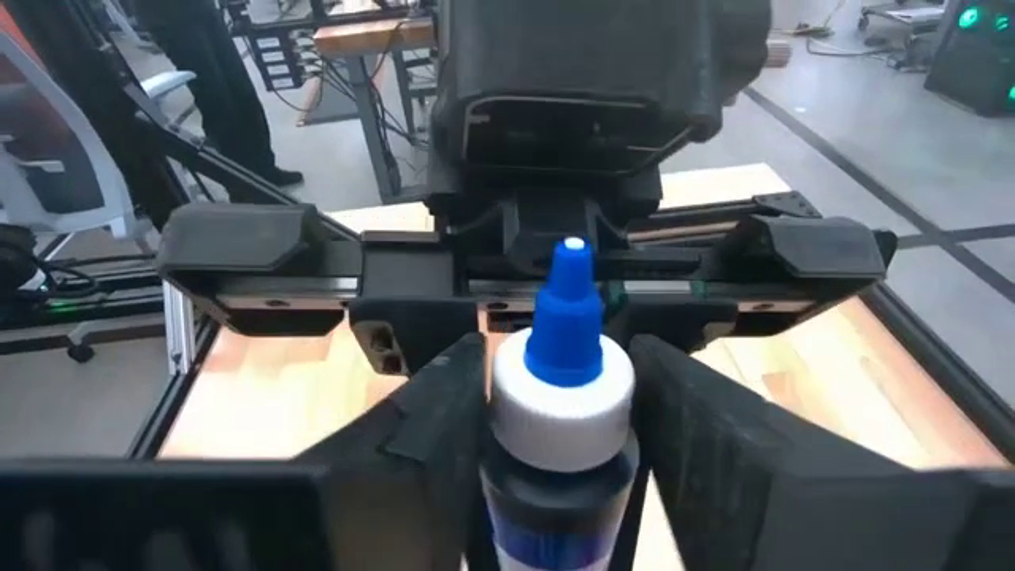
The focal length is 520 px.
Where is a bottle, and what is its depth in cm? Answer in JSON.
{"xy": [559, 467], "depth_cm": 9.1}
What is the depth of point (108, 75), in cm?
45.2
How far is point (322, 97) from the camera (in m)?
3.20
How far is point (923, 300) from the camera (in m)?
1.77
